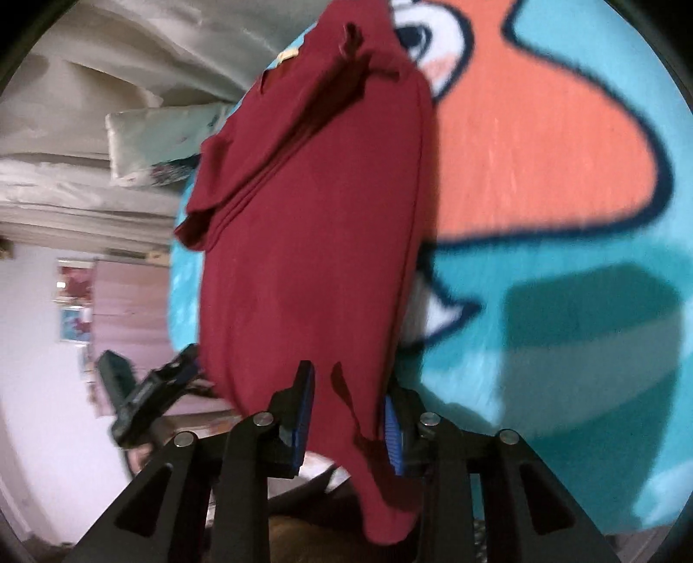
1. How far into the scene is the spot at pixel [149, 143], counting from the camera (cm)? A rough figure will do.
40 centimeters.
2. How far into the scene is the spot at pixel [211, 198], counting from the camera (cm)? A rough figure will do.
27 centimeters.
3. How far into the scene is the spot at pixel [152, 444], counting from the camera (cm)? A rough figure will do.
25 centimeters.
4. How far into the scene is the spot at pixel [253, 164], counting from the camera (cm)? A rough figure will do.
21 centimeters.
5. How far into the scene is the spot at pixel [370, 323], counting from the camera (cm)? A rough figure will do.
11 centimeters.
6. How far into the scene is the spot at pixel [488, 228], counting from the camera (cm)? A rough figure will do.
9 centimeters.
7. How long would a straight line from the spot at pixel [149, 143] to the spot at pixel [152, 444] be (cm)? A rough figure will do.
59 centimeters.
8. Tell me how far into the scene the spot at pixel [166, 332] sits, measured from the camera. Give it in cm. A rough figure will do.
171 centimeters.
